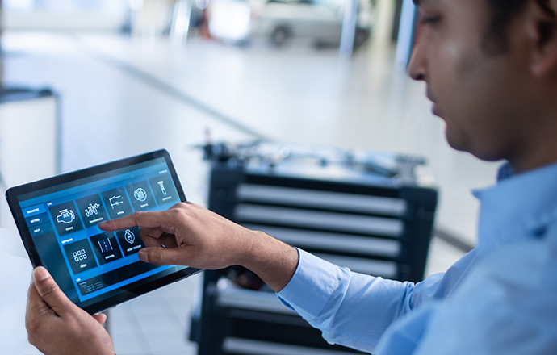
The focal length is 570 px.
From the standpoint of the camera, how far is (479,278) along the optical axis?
0.63 m

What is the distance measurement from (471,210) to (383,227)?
7.84 ft

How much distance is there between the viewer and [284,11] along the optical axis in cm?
1377

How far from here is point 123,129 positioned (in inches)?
233

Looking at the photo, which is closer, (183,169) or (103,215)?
(103,215)

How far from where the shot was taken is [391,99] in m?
8.41

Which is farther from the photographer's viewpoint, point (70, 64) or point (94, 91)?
point (70, 64)

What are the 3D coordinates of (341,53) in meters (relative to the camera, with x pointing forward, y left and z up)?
(13.86, -1.55, 3.02)

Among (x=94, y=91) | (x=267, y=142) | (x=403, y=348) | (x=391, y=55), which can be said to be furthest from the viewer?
(x=391, y=55)

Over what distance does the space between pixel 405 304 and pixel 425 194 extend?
1043 millimetres

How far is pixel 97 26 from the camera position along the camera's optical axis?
15727mm

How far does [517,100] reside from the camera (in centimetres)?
68

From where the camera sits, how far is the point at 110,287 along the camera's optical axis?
3.29ft

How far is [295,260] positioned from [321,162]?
1.17 metres

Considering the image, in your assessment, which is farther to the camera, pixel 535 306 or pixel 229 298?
pixel 229 298

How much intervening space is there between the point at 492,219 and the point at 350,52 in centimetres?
1362

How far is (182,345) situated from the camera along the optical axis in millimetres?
2584

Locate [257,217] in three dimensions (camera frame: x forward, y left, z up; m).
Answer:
(2.12, 0.08, -0.15)

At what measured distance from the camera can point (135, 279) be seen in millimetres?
1029

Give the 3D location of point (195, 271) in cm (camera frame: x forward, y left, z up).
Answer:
(105, 15, -17)

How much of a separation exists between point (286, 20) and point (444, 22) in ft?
44.6

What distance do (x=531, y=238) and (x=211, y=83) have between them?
8.22 metres

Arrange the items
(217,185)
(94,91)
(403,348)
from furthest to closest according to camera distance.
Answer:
(94,91) > (217,185) > (403,348)
